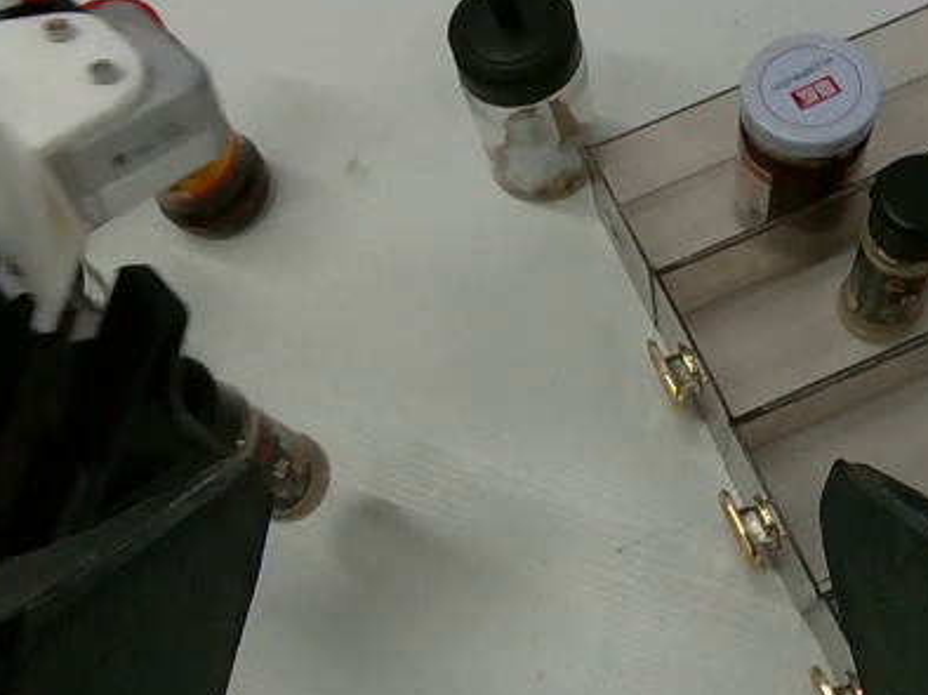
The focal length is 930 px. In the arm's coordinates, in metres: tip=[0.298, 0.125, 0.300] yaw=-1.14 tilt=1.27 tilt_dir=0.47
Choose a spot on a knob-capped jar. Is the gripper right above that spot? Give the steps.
Knob-capped jar: at (512, 76)
Where the gripper would land: (641, 654)
Error right in the image ≈ -0.043 m
Error up in the image ≈ 0.246 m
Image right, in the arm's axes = (cos(yaw), sin(yaw)) = (cos(-1.14), sin(-1.14)) = (0.418, -0.909)
Image up, in the arm's axes = (-sin(yaw), cos(yaw)) = (0.909, 0.418)
Move = error right × image right + error up × image up = -0.043 × (0.418, -0.909) + 0.246 × (0.909, 0.418) = (0.206, 0.142) m
Target = tip + move = (0.298, 0.125) + (0.206, 0.142) = (0.504, 0.267) m
Distance to move = √(0.206² + 0.142²) = 0.250 m
Lined up (within 0.02 m)? 0.250 ≥ 0.02, so no
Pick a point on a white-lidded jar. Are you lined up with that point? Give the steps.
White-lidded jar: at (806, 114)
Where the gripper would land: (641, 654)
Error right in the image ≈ 0.086 m
Error up in the image ≈ 0.214 m
Image right, in the arm's axes = (cos(yaw), sin(yaw)) = (cos(-1.14), sin(-1.14)) = (0.418, -0.909)
Image up, in the arm's axes = (-sin(yaw), cos(yaw)) = (0.909, 0.418)
Move = error right × image right + error up × image up = 0.086 × (0.418, -0.909) + 0.214 × (0.909, 0.418) = (0.230, 0.011) m
Target = tip + move = (0.298, 0.125) + (0.230, 0.011) = (0.528, 0.136) m
Distance to move = √(0.230² + 0.011²) = 0.230 m
Lined up (within 0.02 m)? 0.230 ≥ 0.02, so no
